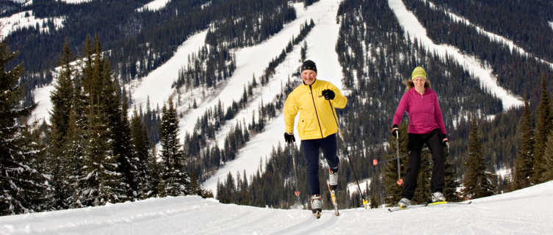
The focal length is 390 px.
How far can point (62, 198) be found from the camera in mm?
26484

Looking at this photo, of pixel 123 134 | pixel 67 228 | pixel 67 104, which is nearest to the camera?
pixel 67 228

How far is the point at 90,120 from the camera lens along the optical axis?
78.9 ft

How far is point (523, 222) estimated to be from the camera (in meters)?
4.87

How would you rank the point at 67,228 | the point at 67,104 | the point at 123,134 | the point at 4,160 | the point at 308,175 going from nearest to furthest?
the point at 67,228 < the point at 308,175 < the point at 4,160 < the point at 123,134 < the point at 67,104

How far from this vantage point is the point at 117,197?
23250 mm

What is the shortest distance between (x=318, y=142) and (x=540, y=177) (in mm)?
32546

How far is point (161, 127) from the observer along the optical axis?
106 feet

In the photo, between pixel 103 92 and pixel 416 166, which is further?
pixel 103 92

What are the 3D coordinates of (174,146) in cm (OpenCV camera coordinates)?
(-837, 238, 3200)

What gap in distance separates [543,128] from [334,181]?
115ft

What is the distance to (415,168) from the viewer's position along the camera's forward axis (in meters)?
6.98

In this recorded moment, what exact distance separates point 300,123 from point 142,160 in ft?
105

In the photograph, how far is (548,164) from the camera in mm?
27828

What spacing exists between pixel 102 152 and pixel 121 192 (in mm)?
2916

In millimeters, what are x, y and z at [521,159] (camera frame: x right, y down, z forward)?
(23216, 3997, 36938)

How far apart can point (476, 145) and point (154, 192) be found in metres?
27.5

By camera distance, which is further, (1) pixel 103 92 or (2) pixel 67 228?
(1) pixel 103 92

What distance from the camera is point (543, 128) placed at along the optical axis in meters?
34.1

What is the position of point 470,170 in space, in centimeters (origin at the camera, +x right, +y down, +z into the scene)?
(1666, 457, 3353)

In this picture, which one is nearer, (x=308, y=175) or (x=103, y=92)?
(x=308, y=175)

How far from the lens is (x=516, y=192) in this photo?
379 inches

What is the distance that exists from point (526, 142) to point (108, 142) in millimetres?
36010
